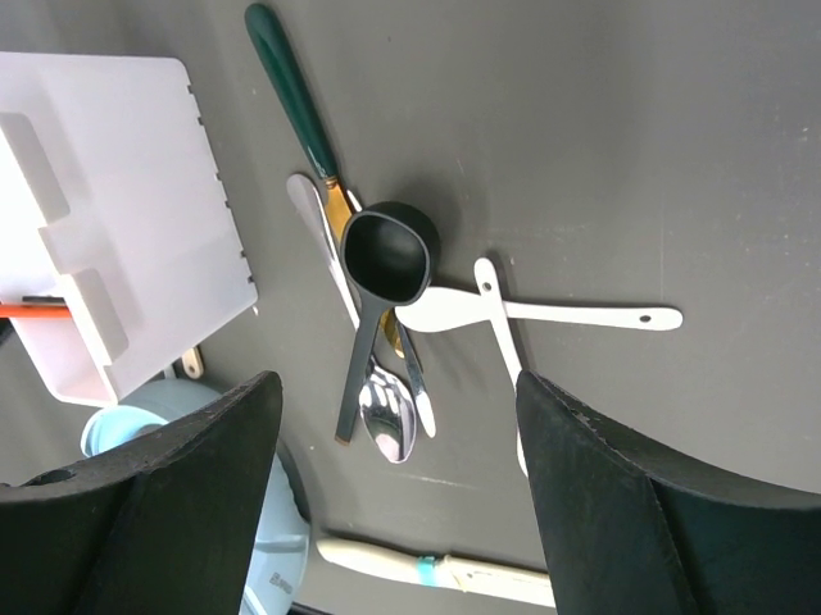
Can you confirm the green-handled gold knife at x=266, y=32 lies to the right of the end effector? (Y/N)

N

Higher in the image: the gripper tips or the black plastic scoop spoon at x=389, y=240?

the black plastic scoop spoon at x=389, y=240

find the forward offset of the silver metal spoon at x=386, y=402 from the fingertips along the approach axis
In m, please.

0.064 meters

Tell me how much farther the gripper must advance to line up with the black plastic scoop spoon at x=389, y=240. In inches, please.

3.8 inches

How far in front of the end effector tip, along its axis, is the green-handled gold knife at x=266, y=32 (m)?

0.160 meters

